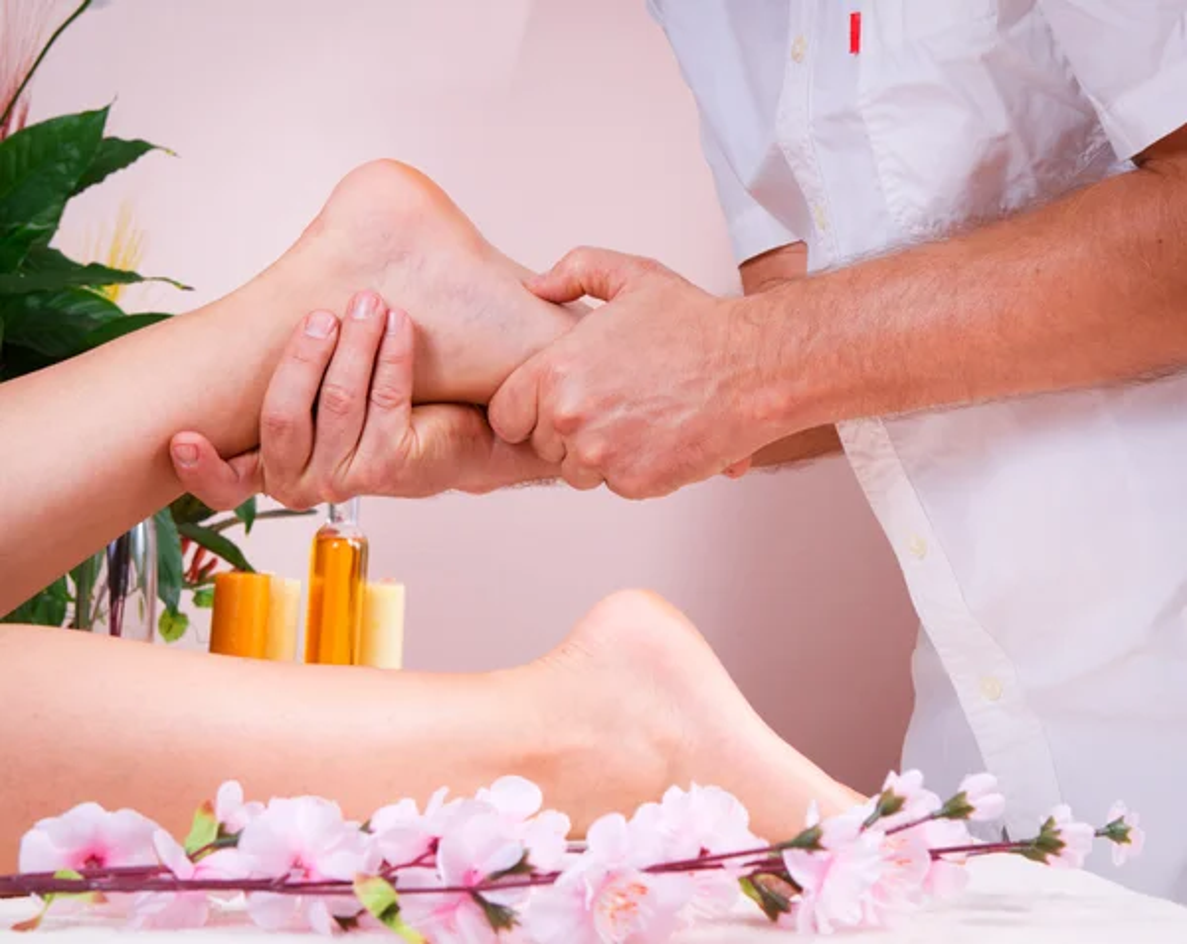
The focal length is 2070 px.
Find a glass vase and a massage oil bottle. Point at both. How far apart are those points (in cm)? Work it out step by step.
Glass vase: pixel (119, 586), depth ~ 134.8 cm
Massage oil bottle: pixel (337, 588), depth ~ 145.7 cm
Gap in the image plane ~ 12.8 cm
Depth gap = 145.7 - 134.8 = 10.9 cm
Total distance = sqrt(gap in the image plane**2 + depth gap**2) = sqrt(12.8**2 + 10.9**2) = 16.8 cm
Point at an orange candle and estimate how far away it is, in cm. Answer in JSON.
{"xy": [240, 614], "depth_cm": 142.2}
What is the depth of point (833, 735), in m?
1.82
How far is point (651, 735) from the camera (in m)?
1.03
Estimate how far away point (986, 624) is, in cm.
112.1
